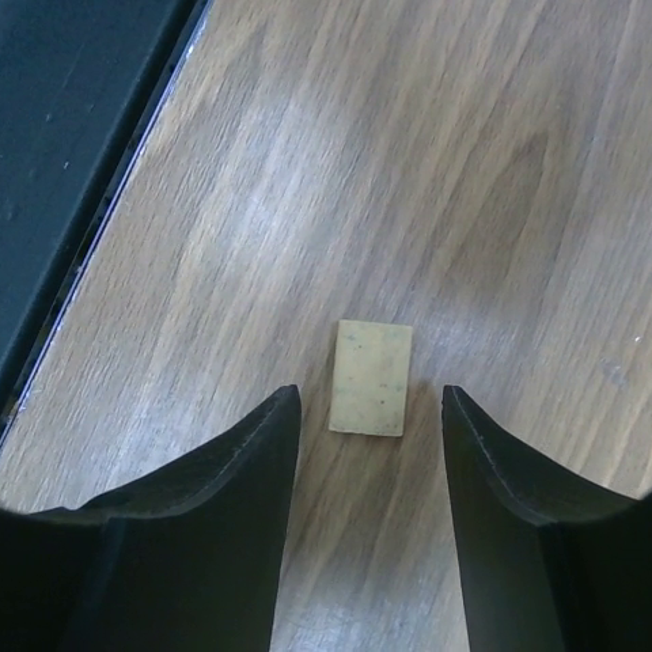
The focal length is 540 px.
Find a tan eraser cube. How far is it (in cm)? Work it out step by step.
Location: (374, 352)
Opposite edges: (365, 434), (376, 323)
Apparent span = √((376 − 365)² + (434 − 323)²) = 112 px
True span ≈ 3.2 cm
Depth = focal length × true span / apparent span = 540 × 3.2 / 112 = 15.4 cm
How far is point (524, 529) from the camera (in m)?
0.06
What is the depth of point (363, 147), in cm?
16.7
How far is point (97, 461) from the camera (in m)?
0.16
